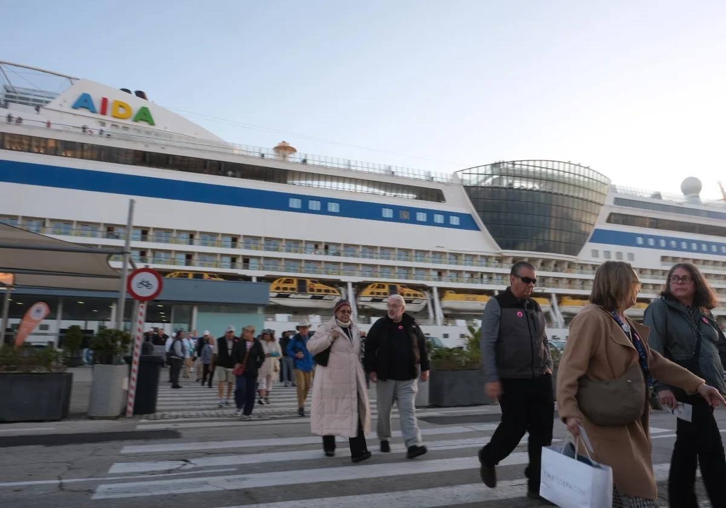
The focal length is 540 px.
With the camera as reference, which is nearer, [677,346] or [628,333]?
[628,333]

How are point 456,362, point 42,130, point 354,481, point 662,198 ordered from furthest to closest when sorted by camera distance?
point 662,198
point 42,130
point 456,362
point 354,481

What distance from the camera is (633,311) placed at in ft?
156

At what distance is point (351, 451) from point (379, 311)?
113 ft

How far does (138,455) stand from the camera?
524 cm

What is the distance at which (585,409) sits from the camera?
2689mm

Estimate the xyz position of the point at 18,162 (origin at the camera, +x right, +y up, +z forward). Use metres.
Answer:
(-20.46, 5.41, 32.03)

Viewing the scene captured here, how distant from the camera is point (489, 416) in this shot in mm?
8500

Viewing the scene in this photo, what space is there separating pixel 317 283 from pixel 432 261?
9.20m

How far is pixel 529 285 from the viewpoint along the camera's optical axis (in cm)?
411

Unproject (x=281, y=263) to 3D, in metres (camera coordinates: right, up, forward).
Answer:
(-5.47, -0.67, 36.00)

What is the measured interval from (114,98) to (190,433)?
36887 mm

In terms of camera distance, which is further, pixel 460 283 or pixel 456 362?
pixel 460 283

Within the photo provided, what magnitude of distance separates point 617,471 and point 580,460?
0.24m

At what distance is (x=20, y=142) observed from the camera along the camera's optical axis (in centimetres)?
3288

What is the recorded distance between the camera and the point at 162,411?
29.5ft

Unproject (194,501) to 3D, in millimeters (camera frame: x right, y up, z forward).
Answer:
(-1152, -1690, 3689)

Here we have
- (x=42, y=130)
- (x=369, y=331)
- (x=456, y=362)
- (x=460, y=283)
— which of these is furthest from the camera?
(x=460, y=283)

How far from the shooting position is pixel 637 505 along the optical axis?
258 cm

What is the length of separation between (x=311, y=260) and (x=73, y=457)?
3154cm

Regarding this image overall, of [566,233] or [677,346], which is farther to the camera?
[566,233]

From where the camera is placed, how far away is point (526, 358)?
12.9 ft

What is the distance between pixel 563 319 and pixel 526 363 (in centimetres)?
4362
